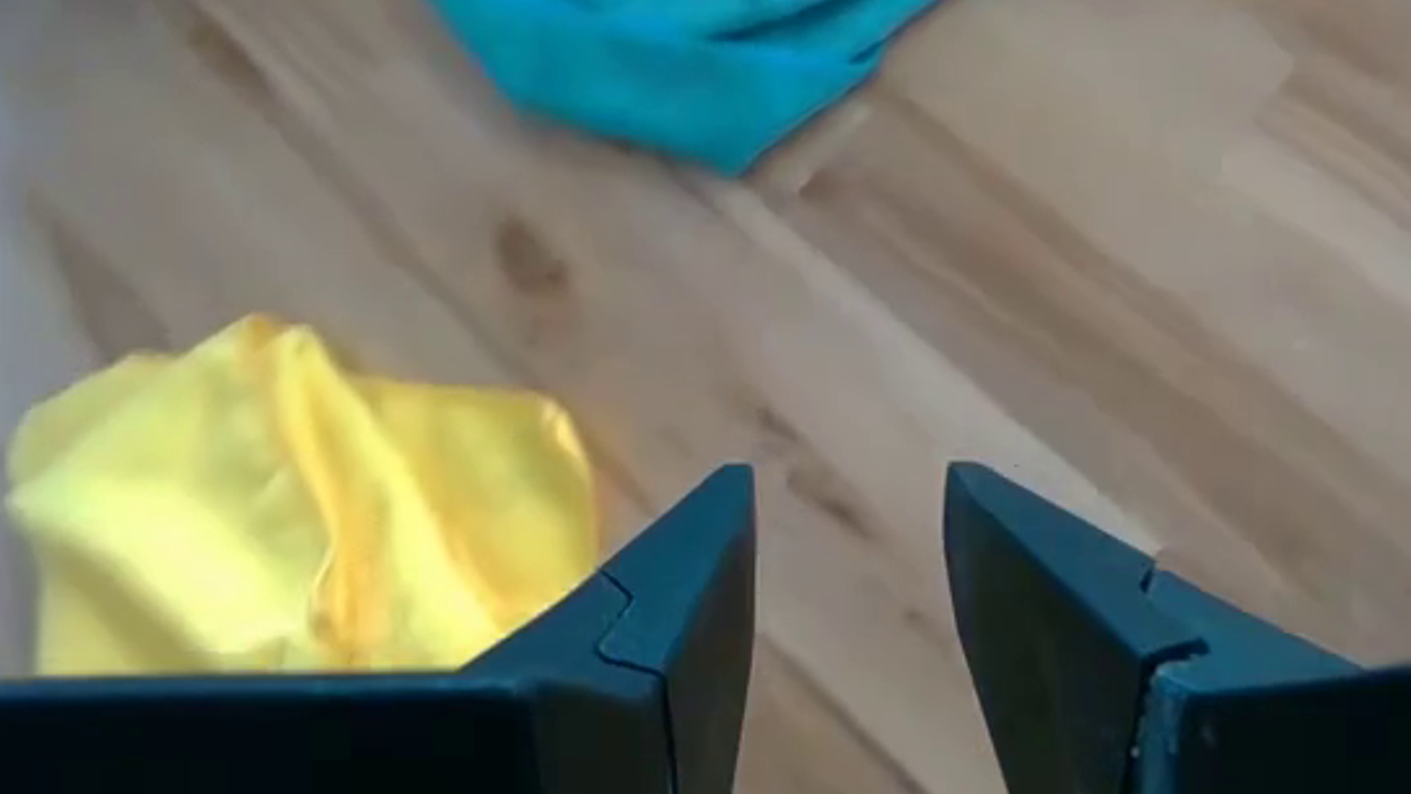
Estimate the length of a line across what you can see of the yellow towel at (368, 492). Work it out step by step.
True span ≈ 18.5 cm
Edges: (11, 499), (589, 488)
Span in pixels = √((589 − 11)² + (499 − 488)²) = 578 px
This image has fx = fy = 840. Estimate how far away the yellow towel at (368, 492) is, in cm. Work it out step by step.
Depth = focal length × true span / span in pixels = 840 × 18.5 / 578 = 26.9 cm
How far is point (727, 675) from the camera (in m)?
0.080
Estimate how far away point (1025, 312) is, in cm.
23.7
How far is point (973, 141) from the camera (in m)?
0.251
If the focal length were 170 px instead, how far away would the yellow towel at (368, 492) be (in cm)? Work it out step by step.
Depth = focal length × true span / span in pixels = 170 × 18.5 / 578 = 5.4 cm
